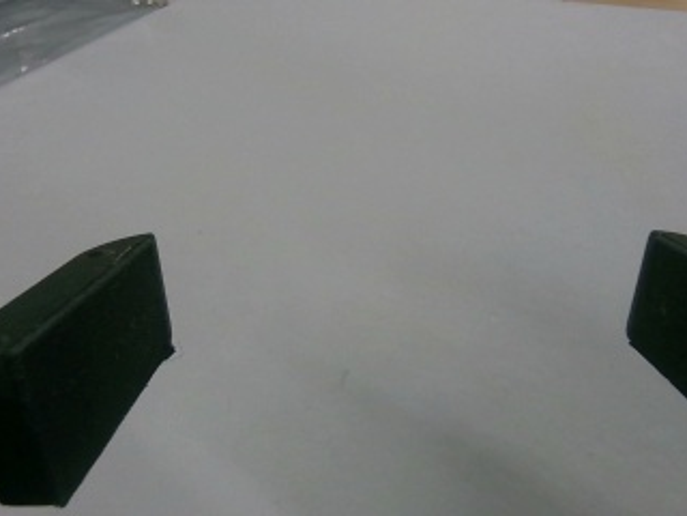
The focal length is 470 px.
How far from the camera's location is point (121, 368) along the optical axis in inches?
2.96

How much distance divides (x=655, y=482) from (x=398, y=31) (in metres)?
0.316

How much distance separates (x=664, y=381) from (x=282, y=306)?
0.131 meters

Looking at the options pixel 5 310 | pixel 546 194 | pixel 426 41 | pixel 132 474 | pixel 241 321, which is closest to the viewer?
pixel 5 310

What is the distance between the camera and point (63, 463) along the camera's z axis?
63 mm

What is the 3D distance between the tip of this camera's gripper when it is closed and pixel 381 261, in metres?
0.078

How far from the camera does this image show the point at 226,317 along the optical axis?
0.597ft

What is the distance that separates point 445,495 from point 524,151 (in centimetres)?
16.2

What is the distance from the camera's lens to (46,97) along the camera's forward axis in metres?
0.338

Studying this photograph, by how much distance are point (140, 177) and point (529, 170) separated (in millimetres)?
199

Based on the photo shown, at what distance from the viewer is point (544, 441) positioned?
13.3 cm

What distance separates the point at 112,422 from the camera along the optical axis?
0.240 feet

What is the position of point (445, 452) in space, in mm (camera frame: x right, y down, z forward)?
(30, 57, 136)

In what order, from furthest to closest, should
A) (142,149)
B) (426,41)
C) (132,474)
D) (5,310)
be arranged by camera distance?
(426,41) → (142,149) → (132,474) → (5,310)

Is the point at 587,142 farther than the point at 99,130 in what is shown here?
No

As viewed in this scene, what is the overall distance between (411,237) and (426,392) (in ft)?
0.231

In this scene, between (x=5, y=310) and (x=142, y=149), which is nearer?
(x=5, y=310)

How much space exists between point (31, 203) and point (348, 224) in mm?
173

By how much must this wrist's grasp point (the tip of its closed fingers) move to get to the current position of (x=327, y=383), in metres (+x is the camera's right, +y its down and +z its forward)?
(-0.019, 0.036, 0.045)

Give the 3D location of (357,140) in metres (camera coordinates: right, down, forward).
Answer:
(0.008, -0.063, 0.250)

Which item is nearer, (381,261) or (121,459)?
(121,459)

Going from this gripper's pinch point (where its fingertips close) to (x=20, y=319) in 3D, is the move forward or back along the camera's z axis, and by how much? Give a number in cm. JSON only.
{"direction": "back", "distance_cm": 5.0}

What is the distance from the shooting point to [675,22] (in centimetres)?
29.1

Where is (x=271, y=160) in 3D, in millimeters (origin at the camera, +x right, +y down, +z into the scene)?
(-38, -52, 249)

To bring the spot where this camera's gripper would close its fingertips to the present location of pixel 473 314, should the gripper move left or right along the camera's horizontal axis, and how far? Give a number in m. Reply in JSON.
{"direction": "right", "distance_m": 0.033}

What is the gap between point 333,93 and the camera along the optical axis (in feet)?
0.947

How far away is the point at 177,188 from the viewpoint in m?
0.243
